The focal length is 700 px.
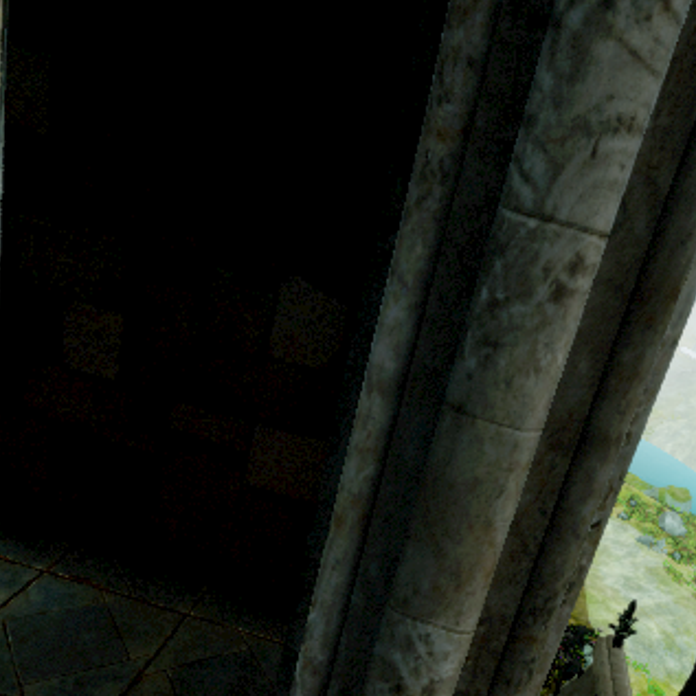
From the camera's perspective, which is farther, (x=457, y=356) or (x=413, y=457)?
(x=413, y=457)

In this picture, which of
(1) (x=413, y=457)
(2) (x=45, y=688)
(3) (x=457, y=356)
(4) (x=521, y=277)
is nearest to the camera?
(4) (x=521, y=277)

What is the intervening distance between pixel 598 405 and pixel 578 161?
36cm

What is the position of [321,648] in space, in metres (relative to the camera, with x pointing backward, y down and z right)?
(-1.24, 0.55, -0.04)

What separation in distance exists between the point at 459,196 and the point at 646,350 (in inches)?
13.8

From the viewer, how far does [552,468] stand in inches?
42.3

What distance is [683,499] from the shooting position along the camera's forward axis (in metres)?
41.7

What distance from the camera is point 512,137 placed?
3.20 feet

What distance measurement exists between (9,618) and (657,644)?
3026 centimetres

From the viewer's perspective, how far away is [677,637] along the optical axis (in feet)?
93.1

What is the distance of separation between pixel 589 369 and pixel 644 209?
242 mm

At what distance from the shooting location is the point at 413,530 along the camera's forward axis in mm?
1052

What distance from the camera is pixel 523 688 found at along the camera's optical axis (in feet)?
3.81

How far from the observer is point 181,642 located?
4.20m

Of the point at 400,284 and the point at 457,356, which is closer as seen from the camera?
the point at 457,356

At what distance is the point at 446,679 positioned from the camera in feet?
3.59

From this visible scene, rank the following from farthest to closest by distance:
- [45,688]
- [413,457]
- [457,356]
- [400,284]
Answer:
[45,688], [413,457], [400,284], [457,356]

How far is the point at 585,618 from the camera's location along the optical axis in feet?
92.8

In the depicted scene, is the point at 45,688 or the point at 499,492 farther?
the point at 45,688

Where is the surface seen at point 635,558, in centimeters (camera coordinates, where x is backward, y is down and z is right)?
(-3401, 1106, 1516)

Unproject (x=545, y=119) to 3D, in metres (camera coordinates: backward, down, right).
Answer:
(-0.86, -0.27, 0.25)

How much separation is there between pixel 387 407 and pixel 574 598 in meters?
0.56

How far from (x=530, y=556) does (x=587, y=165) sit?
0.63 metres
